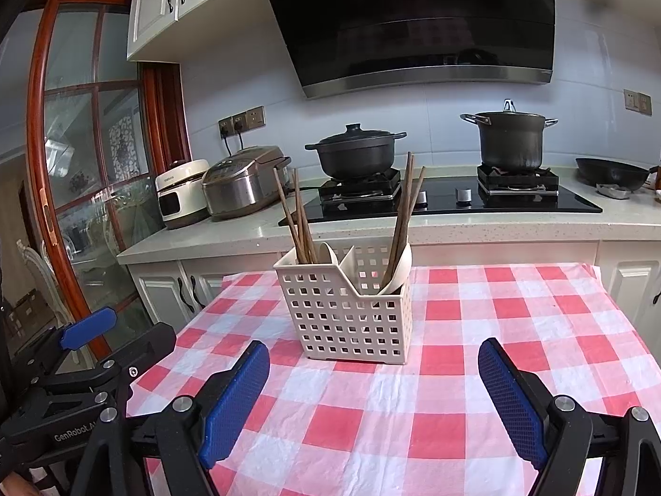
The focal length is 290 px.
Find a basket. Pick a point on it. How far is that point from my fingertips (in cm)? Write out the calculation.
Where the fingertips would meet: pixel (377, 348), depth ≈ 12.9 cm
Basket: pixel (342, 318), depth ≈ 34.4 cm
Ahead = object depth - fingertip depth = 34.4 - 12.9 = 21.5 cm
Right of the fingertips ≈ -3.9 cm
Down from the fingertips ≈ 2.5 cm
Distance = √(ahead² + right² + down²) = √(21.5² + (-3.9)² + 2.5²) = 22.0 cm
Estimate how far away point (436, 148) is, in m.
1.043
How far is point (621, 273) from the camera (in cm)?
53.2
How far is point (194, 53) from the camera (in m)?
0.948
